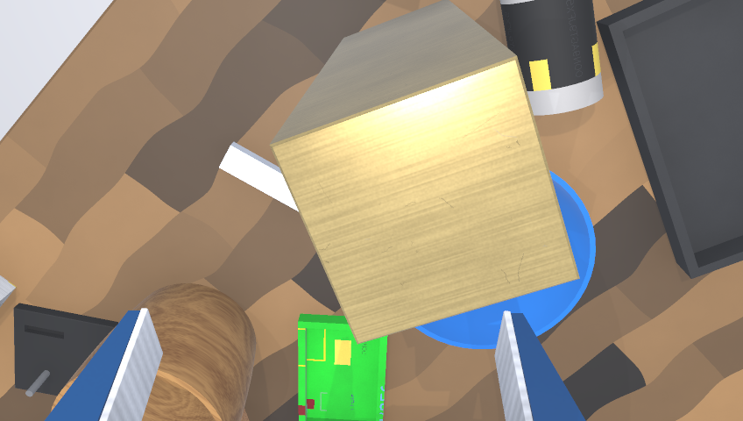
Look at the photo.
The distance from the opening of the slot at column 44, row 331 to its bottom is 4 millimetres.
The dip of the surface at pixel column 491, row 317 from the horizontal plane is 64°.
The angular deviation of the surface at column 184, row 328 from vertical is 2°.
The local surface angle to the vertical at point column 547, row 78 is 67°.
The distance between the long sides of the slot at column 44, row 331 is 6 millimetres.
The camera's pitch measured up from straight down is 22°.
